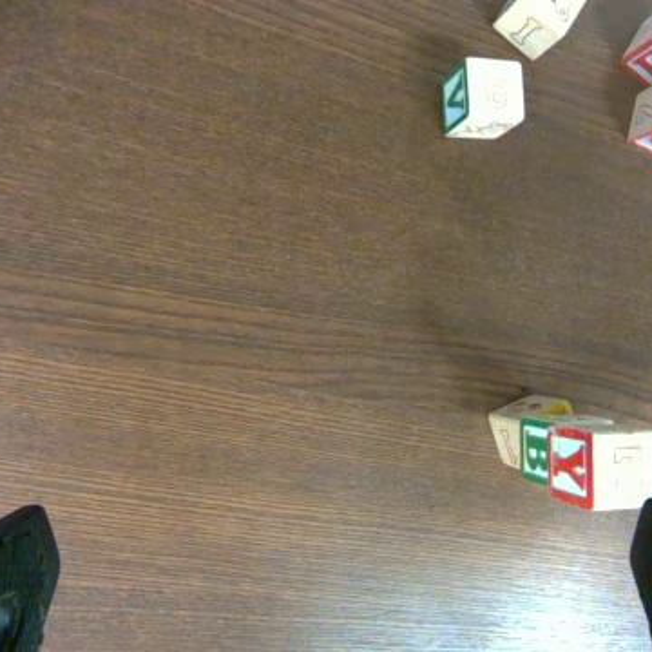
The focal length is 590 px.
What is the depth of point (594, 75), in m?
0.342
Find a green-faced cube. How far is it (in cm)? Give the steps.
Pixel: (482, 89)
Opposite edges: (442, 98), (522, 98)
Size in pixels = 522 - 442 = 80 px
Actual size ≈ 4.0 cm
Depth = focal length × actual size / size in pixels = 590 × 4.0 / 80 = 29.5 cm
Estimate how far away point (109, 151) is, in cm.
27.0
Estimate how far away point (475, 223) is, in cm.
31.7
